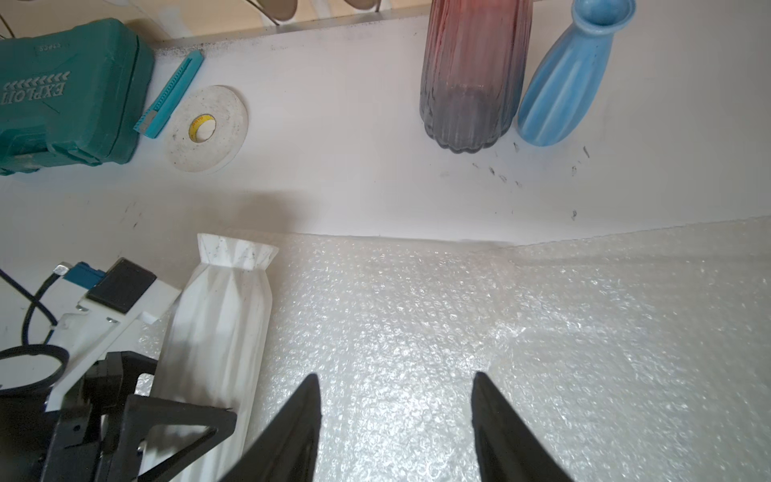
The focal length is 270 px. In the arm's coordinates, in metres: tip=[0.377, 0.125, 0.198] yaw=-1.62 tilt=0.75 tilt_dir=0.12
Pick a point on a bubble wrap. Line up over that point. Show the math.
Bubble wrap: pixel (417, 334)
Where the gripper would land: (419, 344)
Gap right in the picture ≈ -0.001 m
Gap up in the picture ≈ 0.009 m
Picture right, in the arm's axes = (cos(yaw), sin(yaw)) = (cos(-1.62), sin(-1.62)) = (-0.049, -0.999)
Picture up, in the arm's axes = (-sin(yaw), cos(yaw)) = (0.999, -0.049)
Move = gap right × picture right + gap up × picture up = -0.001 × (-0.049, -0.999) + 0.009 × (0.999, -0.049) = (0.009, 0.001) m
New position = tip + move = (0.377, 0.125) + (0.009, 0.001) = (0.386, 0.126) m
Length of the move = √(0.009² + 0.001²) = 0.009 m
Lined up before the move (within 0.02 m)? 0.009 < 0.02, so yes
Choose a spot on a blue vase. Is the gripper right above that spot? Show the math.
Blue vase: pixel (563, 83)
Where the gripper would land: (419, 344)
Gap right in the picture ≈ 0.126 m
Gap up in the picture ≈ 0.195 m
Picture right, in the arm's axes = (cos(yaw), sin(yaw)) = (cos(-1.62), sin(-1.62)) = (-0.049, -0.999)
Picture up, in the arm's axes = (-sin(yaw), cos(yaw)) = (0.999, -0.049)
Move = gap right × picture right + gap up × picture up = 0.126 × (-0.049, -0.999) + 0.195 × (0.999, -0.049) = (0.189, -0.135) m
New position = tip + move = (0.377, 0.125) + (0.189, -0.135) = (0.566, -0.010) m
Length of the move = √(0.189² + (-0.135)²) = 0.232 m
Lined up (within 0.02 m)? 0.232 ≥ 0.02, so no
